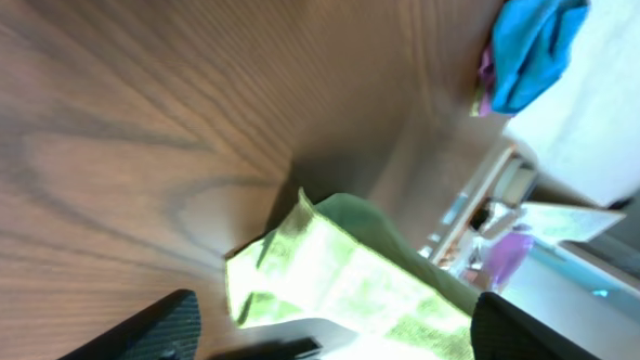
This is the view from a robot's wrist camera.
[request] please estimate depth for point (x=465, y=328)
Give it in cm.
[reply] 28.9 centimeters
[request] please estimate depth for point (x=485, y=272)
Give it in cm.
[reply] 173.6 centimeters
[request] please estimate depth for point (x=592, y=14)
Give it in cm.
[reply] 61.8 centimeters
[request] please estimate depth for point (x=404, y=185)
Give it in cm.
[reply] 55.8 centimeters
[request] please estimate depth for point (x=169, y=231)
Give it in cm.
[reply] 24.0 centimeters
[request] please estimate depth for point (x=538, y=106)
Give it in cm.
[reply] 95.4 centimeters
